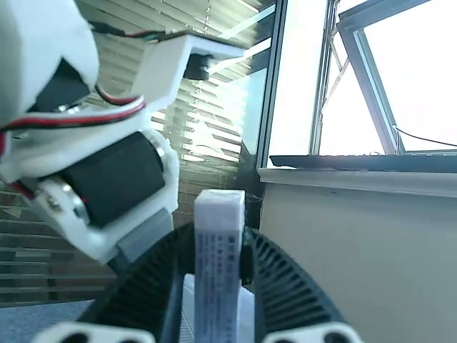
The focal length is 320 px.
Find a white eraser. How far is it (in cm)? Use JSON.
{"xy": [219, 271], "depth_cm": 11.3}
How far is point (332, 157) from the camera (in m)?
0.543
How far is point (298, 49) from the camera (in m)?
0.796
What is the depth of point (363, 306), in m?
0.519
